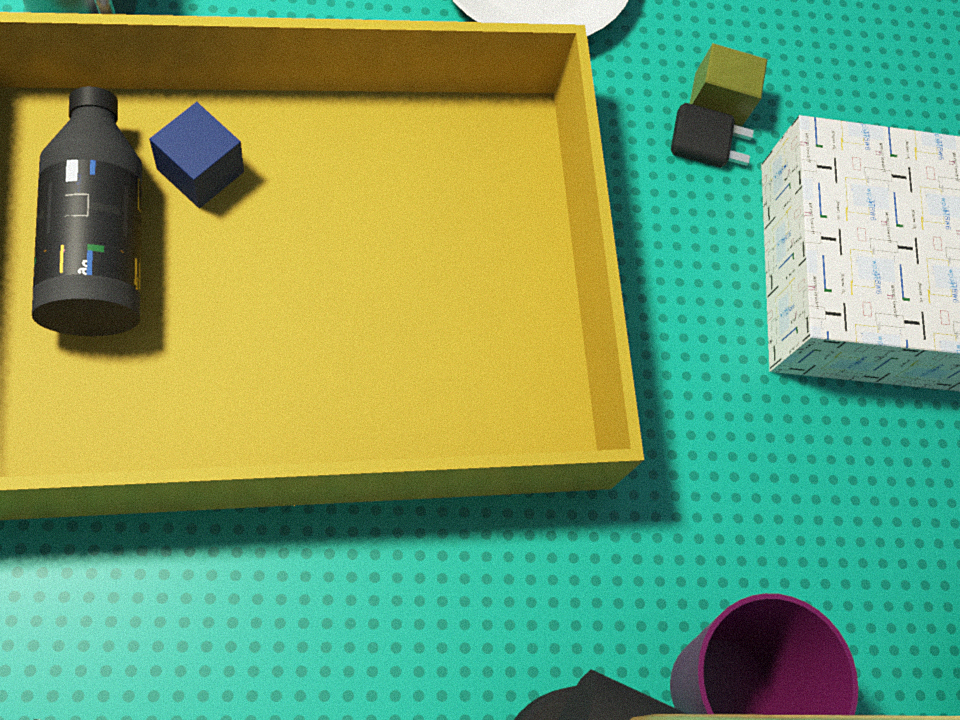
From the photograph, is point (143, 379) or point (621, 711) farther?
point (143, 379)

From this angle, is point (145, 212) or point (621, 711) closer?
point (621, 711)

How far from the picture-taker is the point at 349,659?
2.165ft

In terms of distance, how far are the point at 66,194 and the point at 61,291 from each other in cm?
6.2

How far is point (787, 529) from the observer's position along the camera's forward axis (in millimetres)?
728

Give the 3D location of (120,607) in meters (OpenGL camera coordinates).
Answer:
(-0.210, -0.144, -0.651)

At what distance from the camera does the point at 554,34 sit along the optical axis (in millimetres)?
743

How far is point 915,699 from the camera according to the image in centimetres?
70.2

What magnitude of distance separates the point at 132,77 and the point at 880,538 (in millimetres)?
584

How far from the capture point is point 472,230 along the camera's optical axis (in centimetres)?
76.3

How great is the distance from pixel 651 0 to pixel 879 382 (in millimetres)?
336

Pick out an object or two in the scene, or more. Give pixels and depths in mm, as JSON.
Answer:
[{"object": "block", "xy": [729, 82], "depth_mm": 791}, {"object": "bottle", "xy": [88, 223], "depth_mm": 659}]

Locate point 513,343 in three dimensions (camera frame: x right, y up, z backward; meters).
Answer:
(0.022, 0.011, -0.740)

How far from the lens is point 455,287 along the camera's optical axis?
2.451 feet

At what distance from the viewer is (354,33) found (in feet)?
2.373

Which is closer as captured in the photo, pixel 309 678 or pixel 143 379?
pixel 309 678

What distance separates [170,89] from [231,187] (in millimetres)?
85

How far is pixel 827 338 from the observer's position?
2.304 ft
